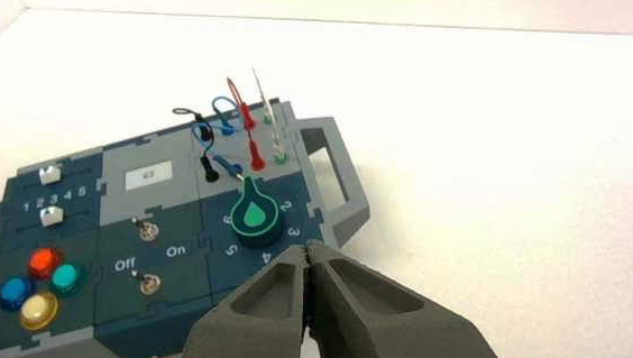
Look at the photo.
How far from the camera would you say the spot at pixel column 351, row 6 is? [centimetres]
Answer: 71.5 cm.
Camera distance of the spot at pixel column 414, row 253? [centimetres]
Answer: 48.3 cm.
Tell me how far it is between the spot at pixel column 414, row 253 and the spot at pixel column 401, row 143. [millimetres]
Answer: 147 mm.
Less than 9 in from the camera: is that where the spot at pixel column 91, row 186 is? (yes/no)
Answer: No.
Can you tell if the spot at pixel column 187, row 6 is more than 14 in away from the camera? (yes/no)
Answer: Yes.
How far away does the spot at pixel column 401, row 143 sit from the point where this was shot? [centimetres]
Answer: 57.4 cm.
